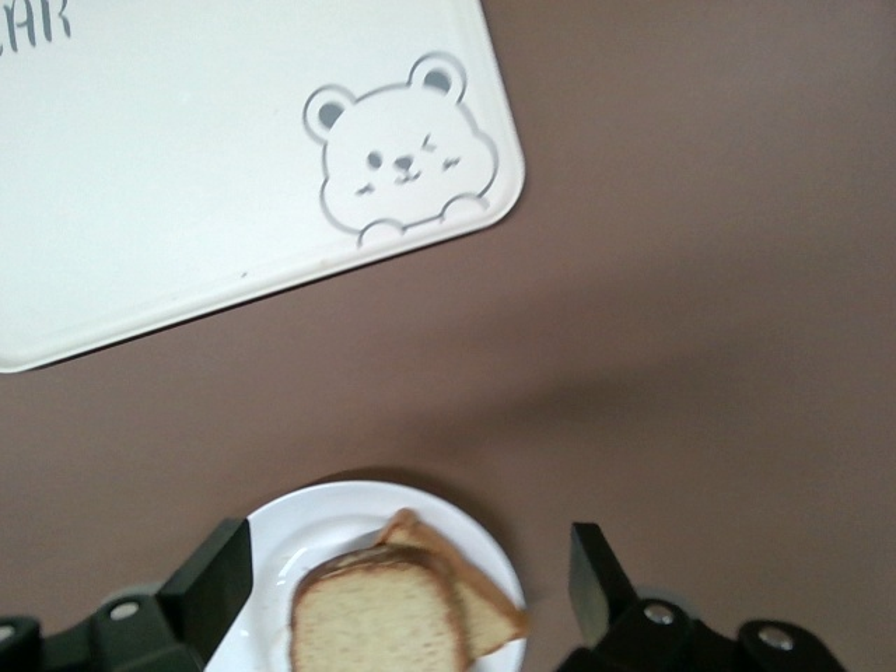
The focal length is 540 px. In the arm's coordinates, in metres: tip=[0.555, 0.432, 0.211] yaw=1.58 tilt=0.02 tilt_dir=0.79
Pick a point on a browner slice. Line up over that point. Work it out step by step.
Browner slice: at (490, 606)
Going straight down, the gripper lands at: (427, 385)
Offset right in the picture ~ 0.039 m
Offset up in the picture ~ -0.138 m
Picture right, in the arm's axes = (cos(yaw), sin(yaw)) = (cos(1.58), sin(1.58)) = (-0.009, 1.000)
Picture up, in the arm's axes = (-sin(yaw), cos(yaw)) = (-1.000, -0.009)
Move = offset right * picture right + offset up * picture up = 0.039 * (-0.009, 1.000) + (-0.138) * (-1.000, -0.009) = (0.138, 0.040) m
Target = tip + move = (0.555, 0.432) + (0.138, 0.040) = (0.693, 0.472) m
Length of the move = sqrt(0.138**2 + 0.040**2) = 0.144 m
Lined up before moving (within 0.02 m)? 0.144 >= 0.02, so no
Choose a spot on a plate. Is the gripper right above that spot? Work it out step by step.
Plate: at (282, 548)
Going straight down, the gripper lands at: (427, 385)
Offset right in the picture ~ -0.102 m
Offset up in the picture ~ -0.110 m
Picture right, in the arm's axes = (cos(yaw), sin(yaw)) = (cos(1.58), sin(1.58)) = (-0.009, 1.000)
Picture up, in the arm's axes = (-sin(yaw), cos(yaw)) = (-1.000, -0.009)
Move = offset right * picture right + offset up * picture up = -0.102 * (-0.009, 1.000) + (-0.110) * (-1.000, -0.009) = (0.111, -0.101) m
Target = tip + move = (0.555, 0.432) + (0.111, -0.101) = (0.666, 0.331) m
Length of the move = sqrt(0.111**2 + (-0.101)**2) = 0.150 m
Lined up (within 0.02 m)? 0.150 >= 0.02, so no
